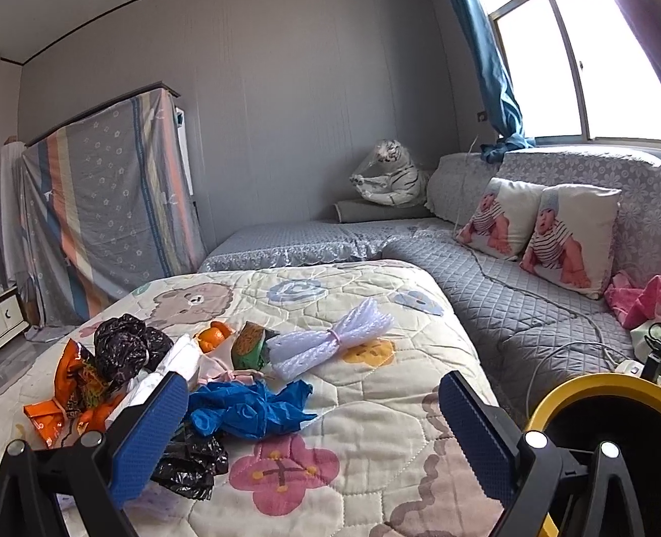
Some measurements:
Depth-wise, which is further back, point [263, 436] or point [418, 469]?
Point [263, 436], it's more distant.
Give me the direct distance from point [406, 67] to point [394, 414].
The distance is about 281 cm.
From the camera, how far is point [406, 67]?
It's roughly 224 cm from the lens.
